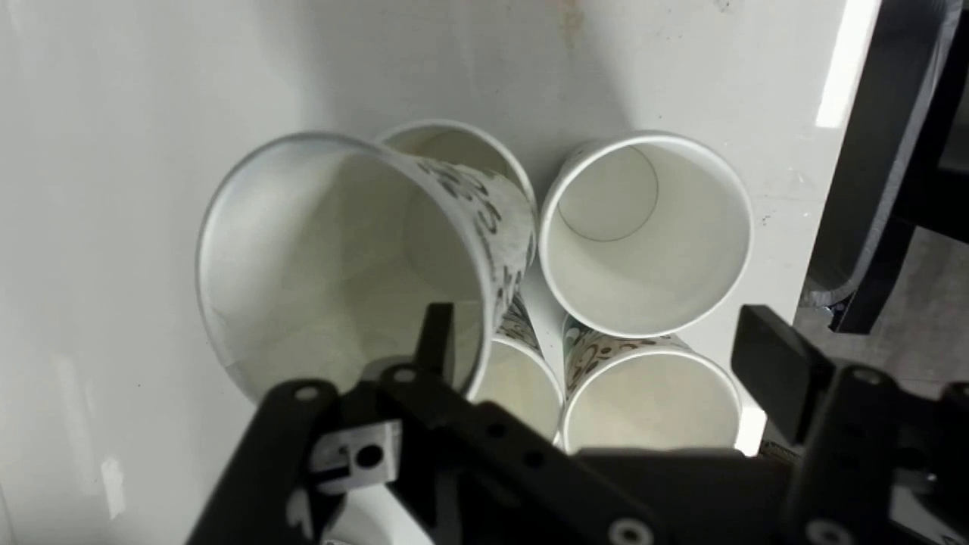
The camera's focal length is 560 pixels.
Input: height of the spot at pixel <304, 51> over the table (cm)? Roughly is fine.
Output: About 0 cm.
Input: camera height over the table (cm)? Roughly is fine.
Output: About 36 cm.
